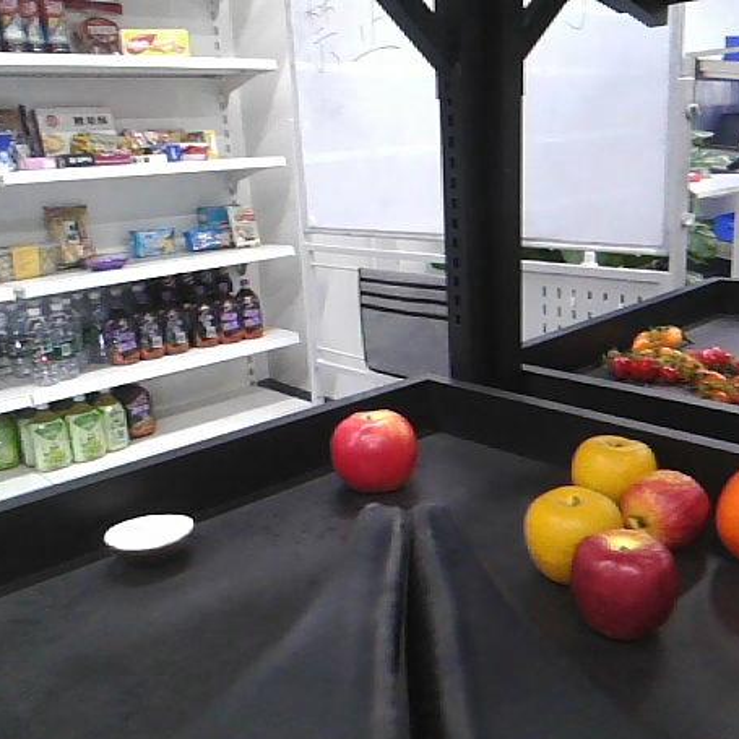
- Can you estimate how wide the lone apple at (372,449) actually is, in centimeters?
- Probably around 9.2 centimeters.
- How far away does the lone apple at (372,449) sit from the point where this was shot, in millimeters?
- Its depth is about 849 millimeters.
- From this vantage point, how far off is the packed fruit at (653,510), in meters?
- Maybe 0.717 meters.
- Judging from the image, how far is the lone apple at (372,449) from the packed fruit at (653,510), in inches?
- roughly 11.4 inches
